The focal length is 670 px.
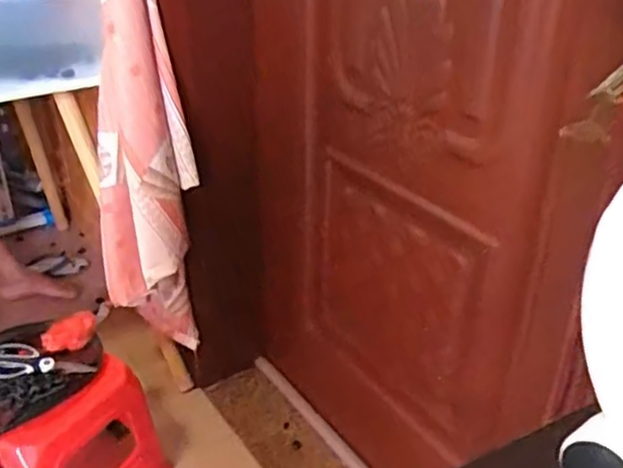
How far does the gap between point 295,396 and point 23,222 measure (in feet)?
4.080

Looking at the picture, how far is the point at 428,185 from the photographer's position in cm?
102.1

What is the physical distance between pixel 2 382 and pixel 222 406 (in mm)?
553

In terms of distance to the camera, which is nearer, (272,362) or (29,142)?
(272,362)

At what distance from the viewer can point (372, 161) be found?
1107 millimetres

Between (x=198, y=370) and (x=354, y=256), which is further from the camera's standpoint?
(x=198, y=370)

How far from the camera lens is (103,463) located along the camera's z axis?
136.3 cm

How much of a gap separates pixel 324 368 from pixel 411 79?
2.387ft

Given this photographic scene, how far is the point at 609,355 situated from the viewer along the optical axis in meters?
0.360

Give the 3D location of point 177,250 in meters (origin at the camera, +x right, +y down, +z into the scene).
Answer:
(-0.255, 0.032, 1.275)

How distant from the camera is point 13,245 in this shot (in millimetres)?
2315

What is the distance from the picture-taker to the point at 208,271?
136.5 centimetres

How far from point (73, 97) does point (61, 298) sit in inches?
29.12

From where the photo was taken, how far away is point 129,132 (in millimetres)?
1232

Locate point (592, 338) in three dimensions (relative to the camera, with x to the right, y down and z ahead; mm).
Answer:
(151, 56, 365)

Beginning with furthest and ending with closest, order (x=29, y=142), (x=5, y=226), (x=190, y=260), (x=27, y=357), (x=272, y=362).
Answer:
(x=29, y=142) > (x=5, y=226) > (x=272, y=362) > (x=190, y=260) > (x=27, y=357)

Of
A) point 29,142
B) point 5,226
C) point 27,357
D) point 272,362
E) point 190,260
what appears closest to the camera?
point 27,357

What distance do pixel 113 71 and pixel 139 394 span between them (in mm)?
564

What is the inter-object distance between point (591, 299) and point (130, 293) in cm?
107.4

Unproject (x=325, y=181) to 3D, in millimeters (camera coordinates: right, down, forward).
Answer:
(25, -93, 1201)

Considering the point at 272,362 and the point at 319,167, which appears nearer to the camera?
the point at 319,167

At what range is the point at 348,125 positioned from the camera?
1069 millimetres

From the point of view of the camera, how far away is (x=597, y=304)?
36.0cm
